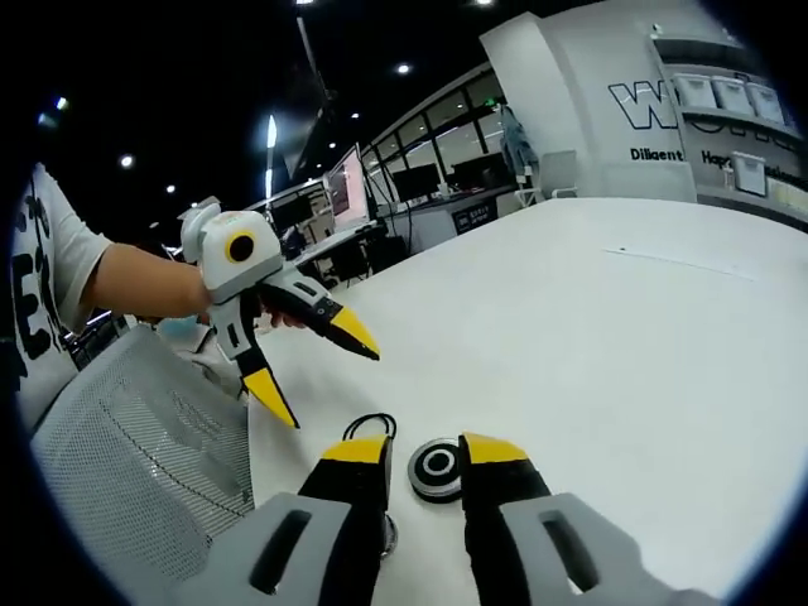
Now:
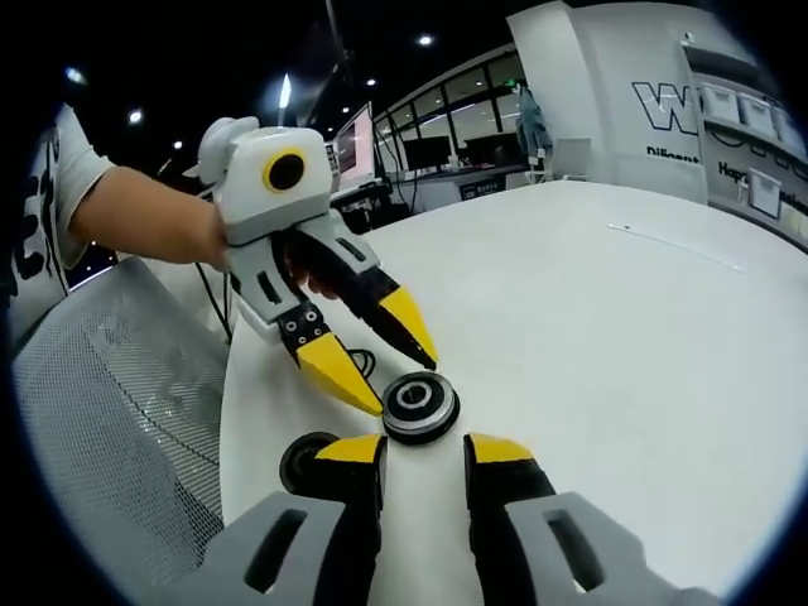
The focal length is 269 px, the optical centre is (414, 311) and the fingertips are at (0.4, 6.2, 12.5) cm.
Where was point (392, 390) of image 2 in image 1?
[418, 457]
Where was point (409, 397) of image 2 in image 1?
[434, 464]
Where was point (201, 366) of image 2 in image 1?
[222, 427]
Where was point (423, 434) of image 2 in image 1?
[449, 495]
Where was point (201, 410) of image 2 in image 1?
[228, 469]
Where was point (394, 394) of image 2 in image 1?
[420, 461]
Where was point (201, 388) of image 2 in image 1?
[225, 448]
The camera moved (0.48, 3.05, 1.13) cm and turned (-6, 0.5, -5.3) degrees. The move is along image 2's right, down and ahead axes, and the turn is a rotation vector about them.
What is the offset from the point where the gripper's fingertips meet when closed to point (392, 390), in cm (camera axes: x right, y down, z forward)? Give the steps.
Match in image 1: (418, 457)
Lens distortion: too large to triangulate
Depth ≈ 15.0 cm
Right of the camera ≈ -1.3 cm
Down from the camera ≈ 4.6 cm
Offset = (right, down, depth) - fingertips = (-1.3, 4.6, 15.0) - (0.4, 6.2, 12.5) = (-1.7, -1.6, 2.5) cm
Between the fingers? no
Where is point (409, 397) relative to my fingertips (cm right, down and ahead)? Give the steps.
Match in image 1: (434, 464)
Lens distortion: too large to triangulate
Depth ≈ 14.2 cm
Right of the camera ≈ -0.3 cm
Down from the camera ≈ 4.7 cm
Offset = (right, down, depth) - fingertips = (-0.3, 4.7, 14.2) - (0.4, 6.2, 12.5) = (-0.7, -1.5, 1.7) cm
Between the fingers? no
